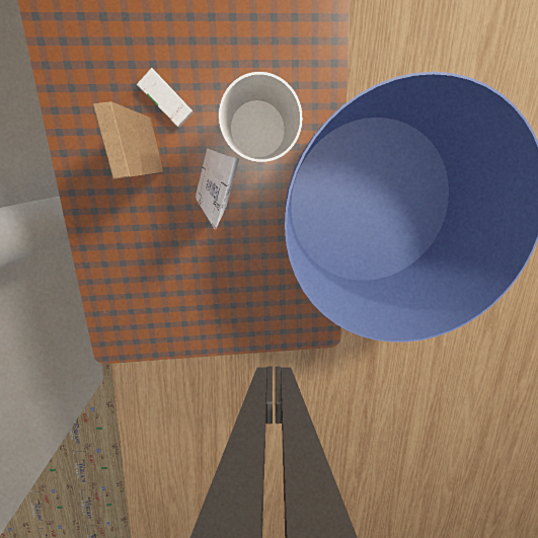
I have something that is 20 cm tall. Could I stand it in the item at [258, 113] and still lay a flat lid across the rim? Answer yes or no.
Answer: no
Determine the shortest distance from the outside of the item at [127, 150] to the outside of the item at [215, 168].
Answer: roughly 4 cm
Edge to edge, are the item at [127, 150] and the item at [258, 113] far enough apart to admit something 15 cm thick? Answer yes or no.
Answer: no
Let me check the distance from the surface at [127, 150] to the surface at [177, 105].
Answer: roughly 10 cm
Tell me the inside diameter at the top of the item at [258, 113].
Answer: roughly 6 cm
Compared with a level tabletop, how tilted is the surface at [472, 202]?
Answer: roughly 80°
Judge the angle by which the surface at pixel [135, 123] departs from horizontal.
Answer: roughly 90°
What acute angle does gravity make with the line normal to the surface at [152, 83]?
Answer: roughly 0°
